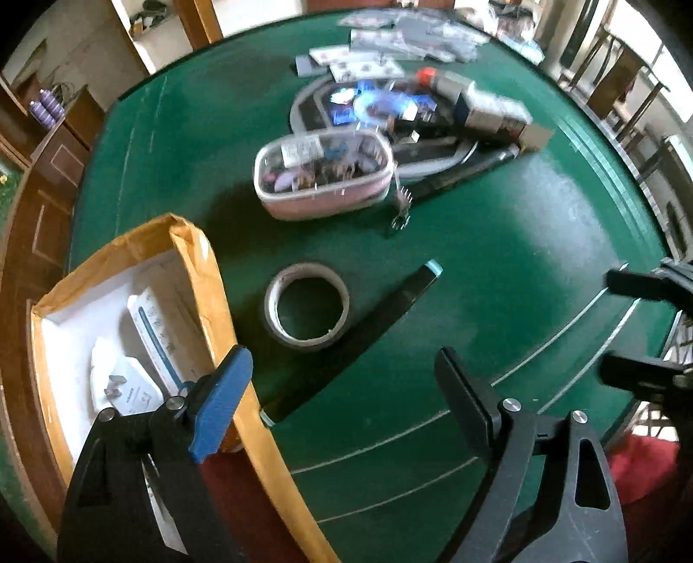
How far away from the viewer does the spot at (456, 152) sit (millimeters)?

approximately 210 mm

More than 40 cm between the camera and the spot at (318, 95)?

no

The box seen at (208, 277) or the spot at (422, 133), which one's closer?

the box seen at (208, 277)

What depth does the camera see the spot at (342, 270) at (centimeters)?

approximately 18.1 cm

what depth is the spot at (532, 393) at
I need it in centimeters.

approximately 15.0 cm

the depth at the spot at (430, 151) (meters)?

approximately 0.210 m

